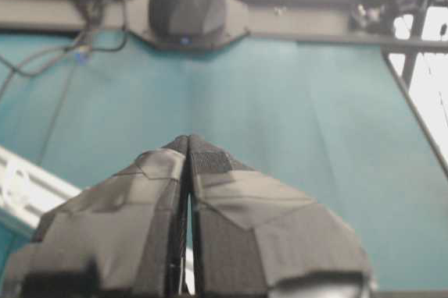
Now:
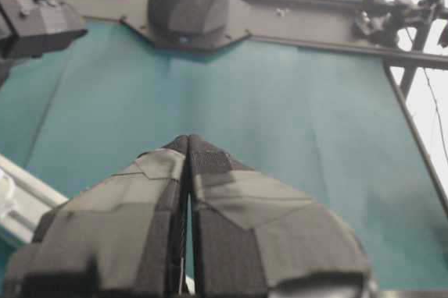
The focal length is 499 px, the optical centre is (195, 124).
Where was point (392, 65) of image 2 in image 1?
[391, 52]
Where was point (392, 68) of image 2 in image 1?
[391, 56]
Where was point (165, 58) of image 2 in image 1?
[167, 59]
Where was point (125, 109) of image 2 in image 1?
[132, 108]
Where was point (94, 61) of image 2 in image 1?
[99, 66]
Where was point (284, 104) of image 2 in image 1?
[286, 94]
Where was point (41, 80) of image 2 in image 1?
[50, 86]
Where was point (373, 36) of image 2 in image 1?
[370, 27]
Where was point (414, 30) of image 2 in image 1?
[410, 18]
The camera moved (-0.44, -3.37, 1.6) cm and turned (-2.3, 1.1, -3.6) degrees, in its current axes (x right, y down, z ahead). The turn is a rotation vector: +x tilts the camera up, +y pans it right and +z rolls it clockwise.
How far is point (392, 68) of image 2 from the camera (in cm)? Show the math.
In image 1: (391, 56)
Lens distortion: small
Corrected for the turn = (391, 56) rotated by (2.3, -1.1, 3.6) degrees = (386, 48)
Disparity in y = 48 − 68 = -20 px
Pixels from centre = 48 − 124 = -76 px
Depth = (focal length × move down − pixels from centre × move ahead) / disparity = (499 × (-3.37) − (-76) × 1.6) / (-20) = (-1681.63 − (-121.6)) / (-20) = -1560.03 / (-20) = 78.0 cm
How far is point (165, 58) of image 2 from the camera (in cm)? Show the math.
In image 1: (167, 59)
Lens distortion: small
Corrected for the turn = (167, 59) rotated by (2.3, -1.1, 3.6) degrees = (162, 36)
Disparity in y = 36 − 58 = -22 px
Pixels from centre = 36 − 124 = -88 px
Depth = (focal length × move down − pixels from centre × move ahead) / disparity = (499 × (-3.37) − (-88) × 1.6) / (-22) = (-1681.63 − (-140.8)) / (-22) = -1540.83 / (-22) = 70.0 cm
